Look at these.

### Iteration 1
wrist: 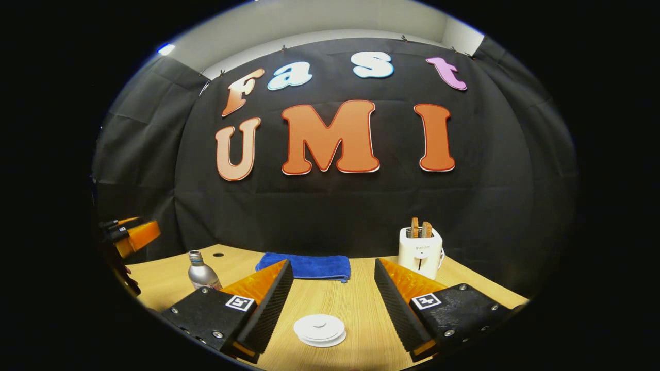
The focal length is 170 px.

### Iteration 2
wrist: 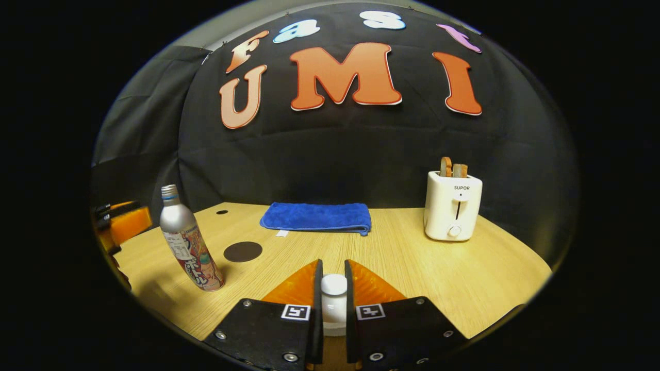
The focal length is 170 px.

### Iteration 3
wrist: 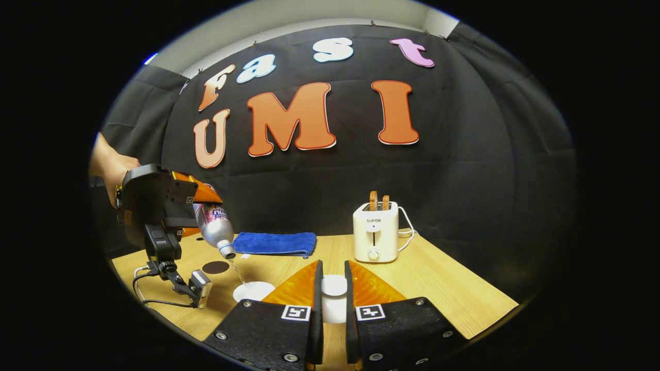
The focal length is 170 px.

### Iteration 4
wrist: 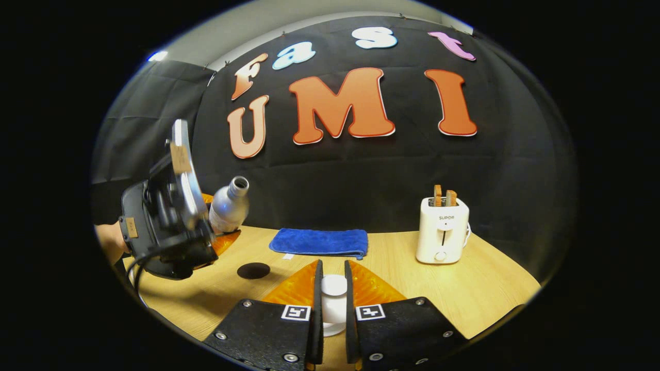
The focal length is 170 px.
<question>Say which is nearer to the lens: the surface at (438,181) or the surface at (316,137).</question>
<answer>Closer: the surface at (438,181)</answer>
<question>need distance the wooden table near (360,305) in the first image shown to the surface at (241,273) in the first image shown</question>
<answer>My estimate is 42.5 cm.</answer>
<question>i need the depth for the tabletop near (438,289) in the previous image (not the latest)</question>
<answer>Maybe 22.2 cm.</answer>
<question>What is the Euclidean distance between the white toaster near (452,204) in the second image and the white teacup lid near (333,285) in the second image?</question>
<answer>roughly 30.4 cm</answer>
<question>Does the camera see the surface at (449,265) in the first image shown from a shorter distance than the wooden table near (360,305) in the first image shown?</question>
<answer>No.</answer>
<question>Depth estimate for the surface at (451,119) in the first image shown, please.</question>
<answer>45.9 cm from the camera.</answer>
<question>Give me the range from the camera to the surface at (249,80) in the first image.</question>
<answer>I'd estimate 62.4 cm.</answer>
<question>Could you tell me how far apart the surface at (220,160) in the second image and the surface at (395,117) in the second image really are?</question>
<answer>About 75.0 cm, straight-line.</answer>
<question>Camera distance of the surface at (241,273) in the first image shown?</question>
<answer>It's about 45.7 cm away.</answer>
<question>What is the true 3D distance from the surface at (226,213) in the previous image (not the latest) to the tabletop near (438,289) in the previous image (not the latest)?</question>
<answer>85.5 cm</answer>
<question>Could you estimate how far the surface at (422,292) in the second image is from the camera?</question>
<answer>That's 17.6 cm.</answer>
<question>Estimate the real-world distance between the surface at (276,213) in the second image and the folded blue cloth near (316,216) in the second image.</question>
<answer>That's roughly 13.1 cm.</answer>
